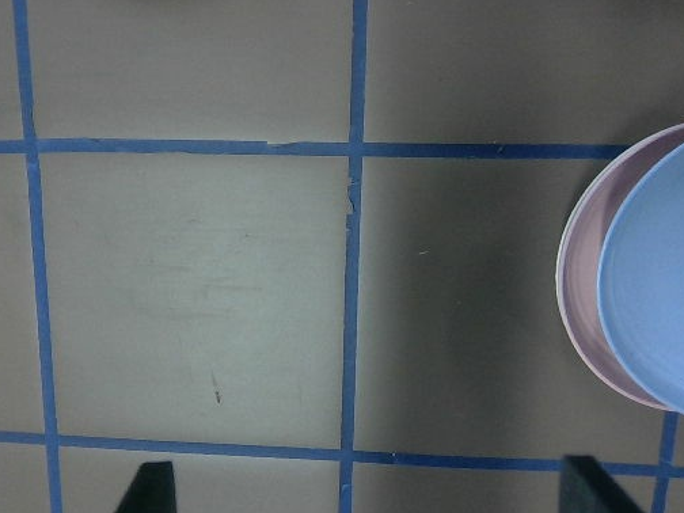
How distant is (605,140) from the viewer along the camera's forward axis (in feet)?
1.456

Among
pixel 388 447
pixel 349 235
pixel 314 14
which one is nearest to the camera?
pixel 314 14

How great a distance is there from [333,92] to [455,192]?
4.42 inches

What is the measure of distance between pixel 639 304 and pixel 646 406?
0.084 m

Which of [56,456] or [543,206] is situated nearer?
[543,206]

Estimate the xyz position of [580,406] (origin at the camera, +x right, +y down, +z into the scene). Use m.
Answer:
(0.180, 0.113, 0.485)

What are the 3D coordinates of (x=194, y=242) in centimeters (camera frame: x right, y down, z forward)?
(-11.1, -1.1, 47.1)

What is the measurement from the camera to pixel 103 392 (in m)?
0.498

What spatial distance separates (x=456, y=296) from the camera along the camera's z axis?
1.547 feet

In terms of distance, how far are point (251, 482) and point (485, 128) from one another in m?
0.330

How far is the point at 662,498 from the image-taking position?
1.637 feet

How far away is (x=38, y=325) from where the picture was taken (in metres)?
0.488

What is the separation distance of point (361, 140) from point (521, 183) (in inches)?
4.63

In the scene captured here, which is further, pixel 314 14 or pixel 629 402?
pixel 629 402

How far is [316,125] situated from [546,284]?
0.203m

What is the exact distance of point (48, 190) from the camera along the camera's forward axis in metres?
0.467

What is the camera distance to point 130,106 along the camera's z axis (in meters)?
0.451

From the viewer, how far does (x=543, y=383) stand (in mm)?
483

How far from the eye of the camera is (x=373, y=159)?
0.453 meters

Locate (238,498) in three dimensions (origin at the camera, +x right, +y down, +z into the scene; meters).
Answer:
(-0.085, 0.198, 0.514)

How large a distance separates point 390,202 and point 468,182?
5.8 cm

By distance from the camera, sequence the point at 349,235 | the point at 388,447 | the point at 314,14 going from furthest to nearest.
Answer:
1. the point at 388,447
2. the point at 349,235
3. the point at 314,14
